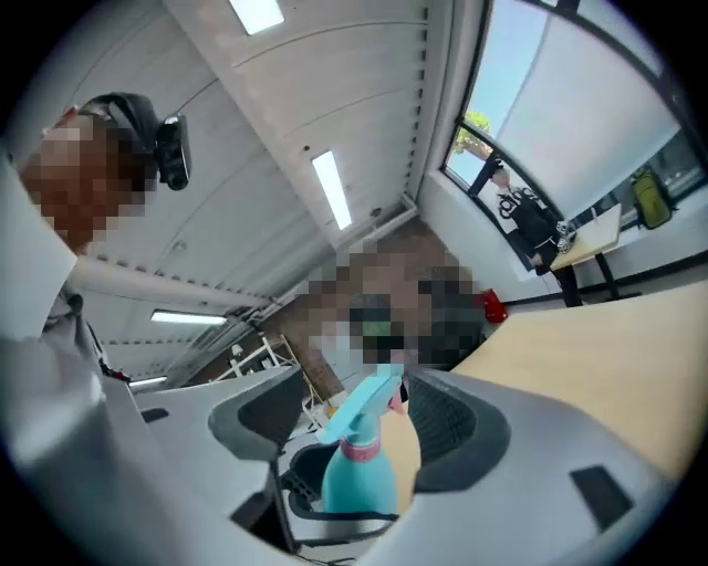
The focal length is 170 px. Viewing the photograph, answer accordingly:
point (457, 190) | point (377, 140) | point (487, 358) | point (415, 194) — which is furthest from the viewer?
point (415, 194)

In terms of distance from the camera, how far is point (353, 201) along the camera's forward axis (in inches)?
98.61

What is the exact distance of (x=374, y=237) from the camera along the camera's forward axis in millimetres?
3135

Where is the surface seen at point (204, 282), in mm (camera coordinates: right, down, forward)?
(-2118, -69, 1933)

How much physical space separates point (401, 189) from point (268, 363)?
4166mm

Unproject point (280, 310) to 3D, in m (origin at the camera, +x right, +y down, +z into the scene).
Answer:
(-1.564, 0.497, 3.457)

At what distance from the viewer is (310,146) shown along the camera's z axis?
1338 millimetres

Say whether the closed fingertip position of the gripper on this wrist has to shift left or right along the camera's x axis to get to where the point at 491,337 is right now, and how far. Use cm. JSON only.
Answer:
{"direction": "right", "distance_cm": 82.1}

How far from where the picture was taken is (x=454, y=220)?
258.5 cm

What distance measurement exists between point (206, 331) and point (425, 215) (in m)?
5.11

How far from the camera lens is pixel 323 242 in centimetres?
303.5

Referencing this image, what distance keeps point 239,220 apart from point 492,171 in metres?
3.18

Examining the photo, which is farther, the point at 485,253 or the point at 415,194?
the point at 415,194

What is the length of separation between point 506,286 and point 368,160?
9.688 feet

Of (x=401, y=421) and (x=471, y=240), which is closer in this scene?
(x=401, y=421)

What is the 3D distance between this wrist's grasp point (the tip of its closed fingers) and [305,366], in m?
3.57

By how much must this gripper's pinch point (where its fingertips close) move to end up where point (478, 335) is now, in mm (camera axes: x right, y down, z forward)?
(804, 253, 788)

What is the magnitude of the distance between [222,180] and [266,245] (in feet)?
3.79

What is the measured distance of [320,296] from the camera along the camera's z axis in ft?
11.18

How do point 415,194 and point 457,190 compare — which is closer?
point 457,190

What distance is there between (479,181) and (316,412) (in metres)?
4.47

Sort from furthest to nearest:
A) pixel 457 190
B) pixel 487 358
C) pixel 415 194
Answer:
1. pixel 415 194
2. pixel 457 190
3. pixel 487 358

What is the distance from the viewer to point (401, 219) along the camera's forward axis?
3.10 meters

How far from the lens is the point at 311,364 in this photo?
317.0cm

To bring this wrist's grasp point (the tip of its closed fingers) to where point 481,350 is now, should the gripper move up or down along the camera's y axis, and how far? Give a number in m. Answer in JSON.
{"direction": "down", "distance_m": 0.301}

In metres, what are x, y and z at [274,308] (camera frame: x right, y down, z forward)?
(-1.562, 0.438, 3.184)

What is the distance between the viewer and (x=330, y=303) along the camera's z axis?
132.00 inches
